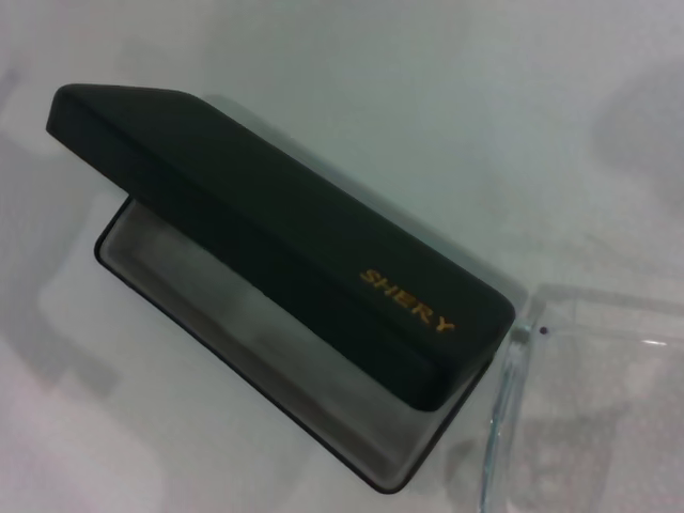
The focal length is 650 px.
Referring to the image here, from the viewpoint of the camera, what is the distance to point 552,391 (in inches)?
8.82

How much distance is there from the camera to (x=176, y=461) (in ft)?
0.829

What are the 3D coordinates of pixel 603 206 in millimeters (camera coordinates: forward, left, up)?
(234, -91, 18)

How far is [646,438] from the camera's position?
0.703 ft

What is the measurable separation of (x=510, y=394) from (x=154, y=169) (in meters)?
0.142

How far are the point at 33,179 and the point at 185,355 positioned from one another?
11.7 cm

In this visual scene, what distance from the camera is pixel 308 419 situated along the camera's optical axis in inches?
9.56

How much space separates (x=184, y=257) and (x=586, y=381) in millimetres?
163

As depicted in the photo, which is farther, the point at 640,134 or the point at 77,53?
the point at 77,53

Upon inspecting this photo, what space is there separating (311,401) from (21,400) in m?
0.129

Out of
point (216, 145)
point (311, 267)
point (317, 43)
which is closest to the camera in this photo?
point (311, 267)

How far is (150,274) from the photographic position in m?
0.273

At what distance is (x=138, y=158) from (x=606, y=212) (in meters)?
0.162

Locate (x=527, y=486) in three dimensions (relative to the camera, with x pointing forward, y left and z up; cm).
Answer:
(22.0, -6.0, -7.7)

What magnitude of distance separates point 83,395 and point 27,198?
0.322 feet

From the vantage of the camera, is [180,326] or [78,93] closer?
[78,93]

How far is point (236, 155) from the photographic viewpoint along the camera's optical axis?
233 millimetres

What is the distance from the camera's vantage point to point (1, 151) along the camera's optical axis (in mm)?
311

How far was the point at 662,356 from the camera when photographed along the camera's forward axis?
0.219 m

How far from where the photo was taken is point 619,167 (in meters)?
0.236

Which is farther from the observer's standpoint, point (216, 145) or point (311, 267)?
point (216, 145)

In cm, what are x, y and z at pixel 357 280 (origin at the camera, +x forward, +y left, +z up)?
(19.7, -0.3, -0.7)

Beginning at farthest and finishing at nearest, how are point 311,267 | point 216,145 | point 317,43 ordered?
point 317,43 → point 216,145 → point 311,267
